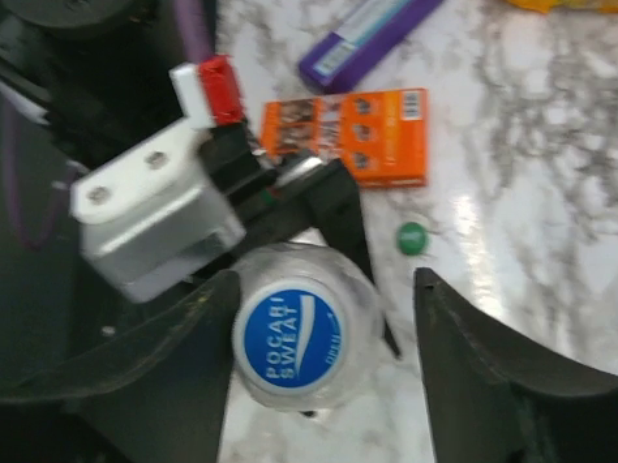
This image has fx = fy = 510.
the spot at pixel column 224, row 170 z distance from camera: 15.5 cm
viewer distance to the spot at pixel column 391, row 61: 56.0 cm
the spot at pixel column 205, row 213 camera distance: 15.0 cm
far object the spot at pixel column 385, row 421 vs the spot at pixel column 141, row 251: the spot at pixel column 385, row 421
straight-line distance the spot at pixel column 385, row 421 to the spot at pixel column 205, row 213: 33.5 cm
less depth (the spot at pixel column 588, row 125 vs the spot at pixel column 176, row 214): the spot at pixel column 176, row 214
